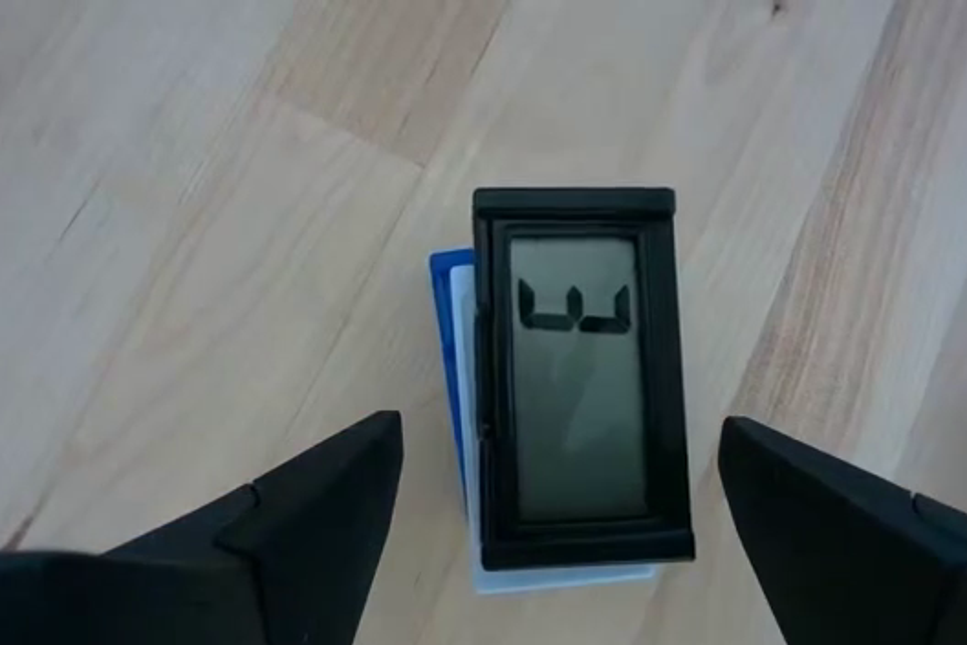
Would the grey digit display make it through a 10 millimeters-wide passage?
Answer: no
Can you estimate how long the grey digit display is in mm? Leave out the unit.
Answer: 48
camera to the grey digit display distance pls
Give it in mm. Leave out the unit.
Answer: 103
